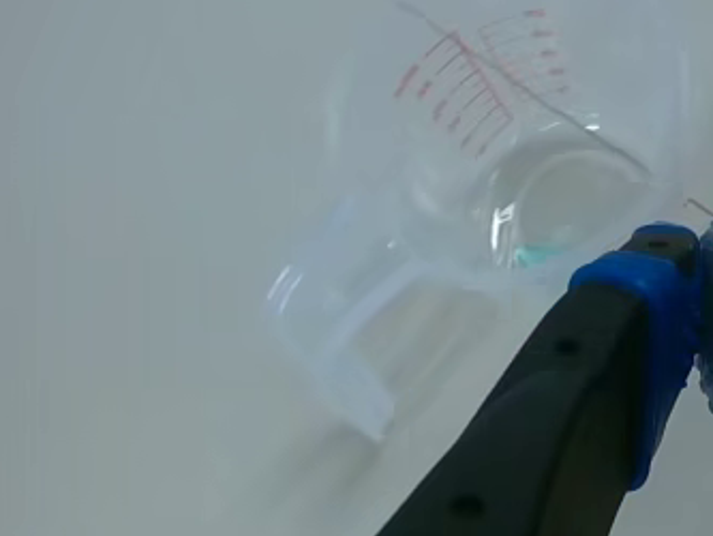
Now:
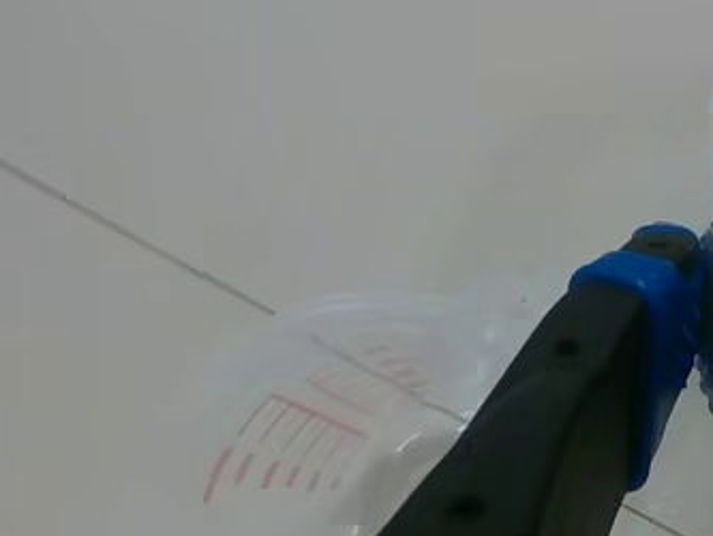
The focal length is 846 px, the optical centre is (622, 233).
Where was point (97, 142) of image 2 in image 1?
out of view
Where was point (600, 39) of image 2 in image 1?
out of view
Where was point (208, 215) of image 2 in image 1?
out of view
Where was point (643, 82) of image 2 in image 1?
out of view
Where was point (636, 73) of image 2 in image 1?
out of view
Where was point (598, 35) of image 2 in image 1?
out of view
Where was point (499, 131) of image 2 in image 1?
out of view
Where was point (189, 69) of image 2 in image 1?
out of view
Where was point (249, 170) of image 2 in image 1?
out of view
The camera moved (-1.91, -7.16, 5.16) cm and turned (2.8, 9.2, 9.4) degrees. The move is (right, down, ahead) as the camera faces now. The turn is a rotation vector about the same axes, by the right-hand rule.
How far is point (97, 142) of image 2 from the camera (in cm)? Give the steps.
Match in image 1: out of view, so can't triangulate
Estimated depth ≈ 29.5 cm
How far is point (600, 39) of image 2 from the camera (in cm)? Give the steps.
Match in image 1: out of view, so can't triangulate
Estimated depth ≈ 30.2 cm
